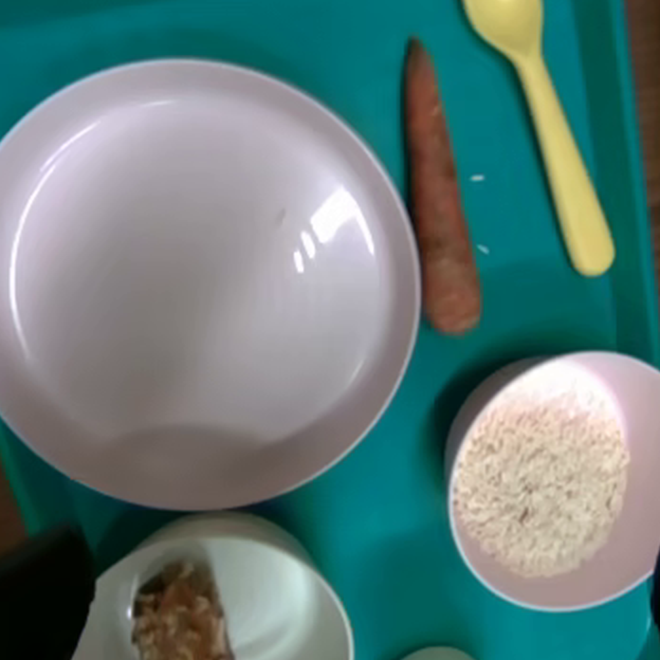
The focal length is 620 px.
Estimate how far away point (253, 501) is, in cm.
27.3
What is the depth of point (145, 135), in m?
0.25
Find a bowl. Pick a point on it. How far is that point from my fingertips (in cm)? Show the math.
Where the fingertips would meet: at (368, 555), depth ≈ 9.5 cm
Bowl: at (186, 268), depth ≈ 26.7 cm
Forward = object depth - fingertip depth = 26.7 - 9.5 = 17.2 cm
Right of the fingertips ≈ -8.1 cm
Down from the fingertips ≈ -6.4 cm
Straight-line distance = sqrt(forward^2 + right^2 + down^2) = sqrt(17.2^2 + (-8.1)^2 + (-6.4)^2) = 20.1 cm
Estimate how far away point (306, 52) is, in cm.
26.0
